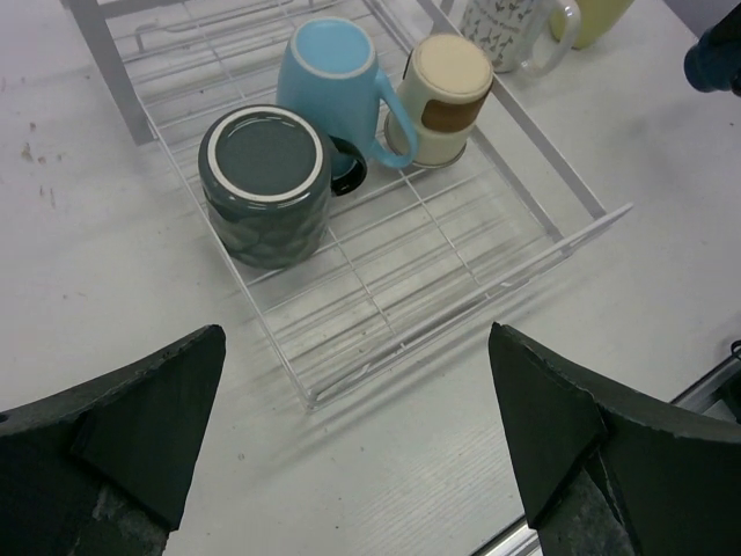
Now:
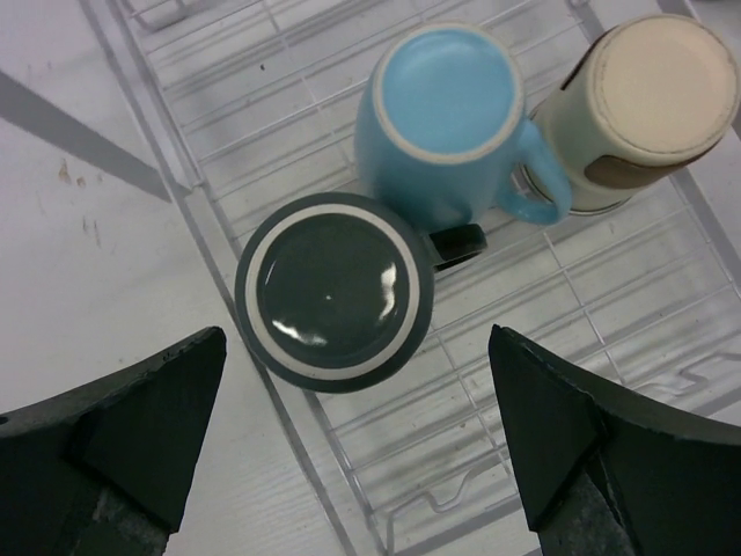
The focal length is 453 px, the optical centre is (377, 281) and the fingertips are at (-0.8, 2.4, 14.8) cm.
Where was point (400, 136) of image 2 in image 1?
[307, 65]
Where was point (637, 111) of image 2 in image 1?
[442, 74]
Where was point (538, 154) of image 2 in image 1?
[389, 94]
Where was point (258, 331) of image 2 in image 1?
[220, 179]
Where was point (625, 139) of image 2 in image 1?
[438, 87]
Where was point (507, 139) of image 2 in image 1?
[369, 68]
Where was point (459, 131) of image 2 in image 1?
[342, 64]
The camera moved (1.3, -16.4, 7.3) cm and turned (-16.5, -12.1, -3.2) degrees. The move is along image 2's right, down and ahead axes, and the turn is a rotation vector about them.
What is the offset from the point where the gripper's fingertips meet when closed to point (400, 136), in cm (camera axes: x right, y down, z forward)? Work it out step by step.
In image 1: (307, 65)
Lens distortion: small
Corrected for the turn = (307, 65) rotated by (16.5, 12.1, 3.2) degrees = (418, -126)
Disparity in y = -126 - 136 = -262 px
Pixels from centre = -126 - 281 = -407 px
Depth = (focal length * move down - pixels from centre * move ahead) / disparity = (453 * (-16.4) - (-407) * 7.3) / (-262) = (-7429.2 - (-2971.1)) / (-262) = -4458.1 / (-262) = 17.0 cm
Right of the camera = (x - centre x) * depth / focal length = (400 - 377) * 17.0 / 453 = 0.9 cm
Down from the camera = (y - centre y) * depth / focal length = (136 - 281) * 17.0 / 453 = -5.4 cm
From the fingertips = (right, down, depth) - fingertips = (0.9, -5.4, 17.0) - (-0.8, 2.4, 14.8) = (1.7, -7.8, 2.2) cm
If I closed now, would that point be between the fingertips? no
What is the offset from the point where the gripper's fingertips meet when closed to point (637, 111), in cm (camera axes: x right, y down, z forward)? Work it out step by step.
In image 1: (442, 74)
Lens distortion: small
Corrected for the turn = (442, 74) rotated by (16.5, 12.1, 3.2) degrees = (590, -128)
Disparity in y = -128 - 111 = -239 px
Pixels from centre = -128 - 281 = -409 px
Depth = (focal length * move down - pixels from centre * move ahead) / disparity = (453 * (-16.4) - (-409) * 7.3) / (-239) = (-7429.2 - (-2985.7)) / (-239) = -4443.5 / (-239) = 18.6 cm
Right of the camera ≈ 10.8 cm
Down from the camera ≈ -7.1 cm
From the fingertips = (right, down, depth) - fingertips = (10.8, -7.1, 18.6) - (-0.8, 2.4, 14.8) = (11.6, -9.5, 3.8) cm
If I closed now, would that point be between the fingertips? no
